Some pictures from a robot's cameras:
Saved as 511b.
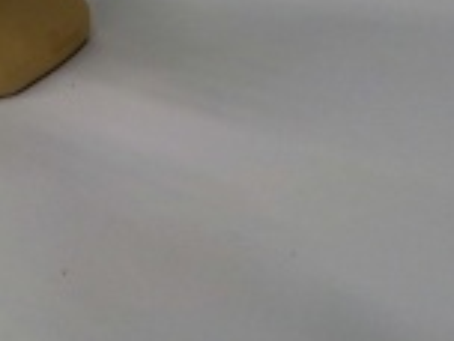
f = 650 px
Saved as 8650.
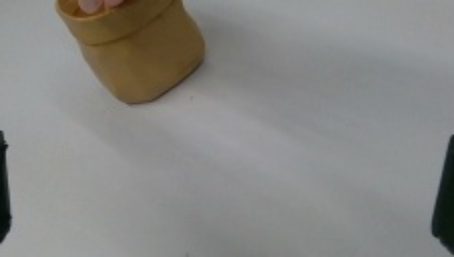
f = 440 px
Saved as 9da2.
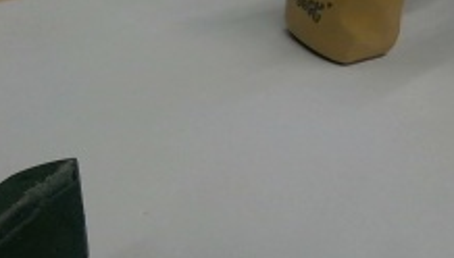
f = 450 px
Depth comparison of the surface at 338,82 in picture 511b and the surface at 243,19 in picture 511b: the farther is the surface at 243,19 in picture 511b.
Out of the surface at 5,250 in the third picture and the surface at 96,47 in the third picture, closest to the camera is the surface at 5,250 in the third picture.
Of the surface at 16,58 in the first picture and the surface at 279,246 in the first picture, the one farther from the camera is the surface at 16,58 in the first picture.
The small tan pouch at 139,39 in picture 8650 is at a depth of 26.5cm.
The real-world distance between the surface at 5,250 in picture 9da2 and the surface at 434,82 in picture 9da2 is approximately 29.4cm.
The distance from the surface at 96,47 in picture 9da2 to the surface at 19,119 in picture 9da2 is 8.6cm.
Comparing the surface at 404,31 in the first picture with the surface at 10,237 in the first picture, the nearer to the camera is the surface at 10,237 in the first picture.
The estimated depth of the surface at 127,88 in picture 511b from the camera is 29.6cm.
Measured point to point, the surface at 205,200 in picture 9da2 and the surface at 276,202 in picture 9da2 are 3.2cm apart.
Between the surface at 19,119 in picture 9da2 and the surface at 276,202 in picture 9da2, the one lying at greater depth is the surface at 19,119 in picture 9da2.
